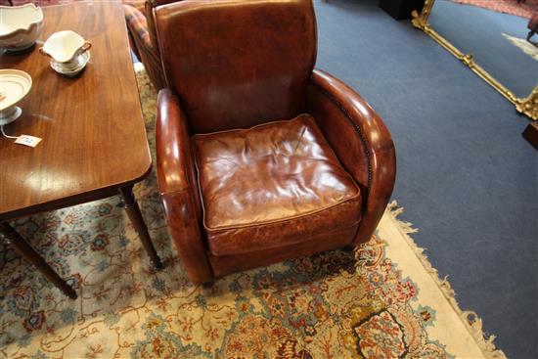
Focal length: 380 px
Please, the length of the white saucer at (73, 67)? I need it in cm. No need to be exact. 14 centimetres
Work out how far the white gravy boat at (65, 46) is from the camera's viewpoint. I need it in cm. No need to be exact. 147 centimetres
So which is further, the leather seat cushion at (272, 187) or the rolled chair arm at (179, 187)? the leather seat cushion
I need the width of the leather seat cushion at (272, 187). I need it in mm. 579 millimetres
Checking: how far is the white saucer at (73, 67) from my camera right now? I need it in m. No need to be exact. 1.44 metres
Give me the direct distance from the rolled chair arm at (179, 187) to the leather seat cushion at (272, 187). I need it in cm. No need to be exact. 37 centimetres
